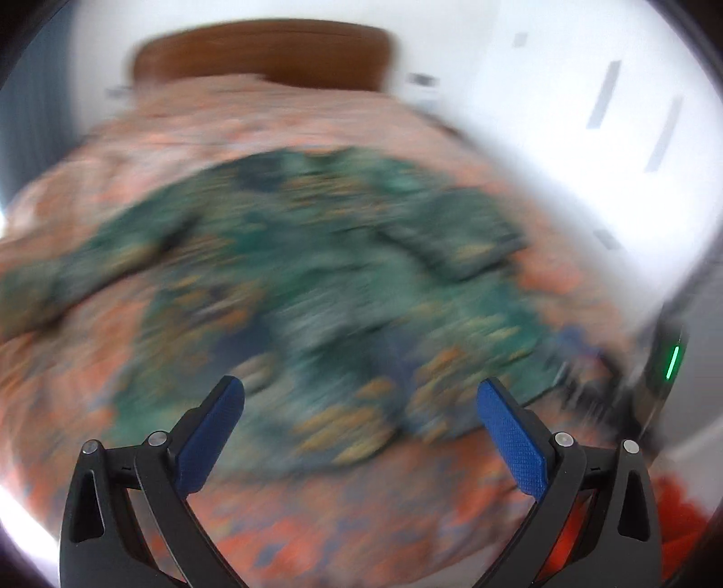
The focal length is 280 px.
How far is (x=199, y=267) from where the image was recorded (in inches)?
12.02

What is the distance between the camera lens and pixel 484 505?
0.667 ft

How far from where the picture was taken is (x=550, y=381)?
0.880 feet

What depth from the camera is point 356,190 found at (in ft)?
1.608

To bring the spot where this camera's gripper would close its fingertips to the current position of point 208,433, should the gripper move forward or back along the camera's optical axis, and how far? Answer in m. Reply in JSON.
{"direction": "back", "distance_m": 0.052}

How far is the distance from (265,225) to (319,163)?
0.756 feet

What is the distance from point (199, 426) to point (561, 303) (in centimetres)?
56.7

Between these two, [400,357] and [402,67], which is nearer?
[400,357]

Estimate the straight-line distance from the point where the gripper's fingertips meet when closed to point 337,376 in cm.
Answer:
11.5

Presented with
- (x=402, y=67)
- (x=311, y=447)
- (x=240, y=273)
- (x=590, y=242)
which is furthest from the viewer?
(x=402, y=67)

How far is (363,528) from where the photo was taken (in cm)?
17.6

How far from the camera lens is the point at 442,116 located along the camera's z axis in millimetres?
1884

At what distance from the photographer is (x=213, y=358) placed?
22.9cm

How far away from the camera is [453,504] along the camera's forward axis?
20.1 cm

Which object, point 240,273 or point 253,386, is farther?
point 240,273

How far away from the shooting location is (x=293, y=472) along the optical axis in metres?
0.182

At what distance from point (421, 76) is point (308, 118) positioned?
1404 mm

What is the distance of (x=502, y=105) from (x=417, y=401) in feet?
7.516

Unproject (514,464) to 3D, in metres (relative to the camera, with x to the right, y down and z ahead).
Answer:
(0.053, 0.057, 0.072)

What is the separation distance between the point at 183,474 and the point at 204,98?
1511 mm

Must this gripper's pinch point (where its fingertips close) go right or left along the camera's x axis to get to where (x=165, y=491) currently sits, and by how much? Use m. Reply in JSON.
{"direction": "left", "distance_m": 0.048}

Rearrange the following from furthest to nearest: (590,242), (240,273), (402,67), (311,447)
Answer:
(402,67), (590,242), (240,273), (311,447)

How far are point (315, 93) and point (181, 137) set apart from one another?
92.7cm

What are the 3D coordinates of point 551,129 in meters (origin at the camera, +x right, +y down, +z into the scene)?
(1.261, -1.108, 1.244)

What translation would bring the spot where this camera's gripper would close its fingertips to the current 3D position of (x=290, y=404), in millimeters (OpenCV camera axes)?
(-57, 54, 86)

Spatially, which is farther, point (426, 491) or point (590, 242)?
point (590, 242)

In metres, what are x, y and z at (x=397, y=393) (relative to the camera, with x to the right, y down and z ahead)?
(0.034, 0.084, 0.233)
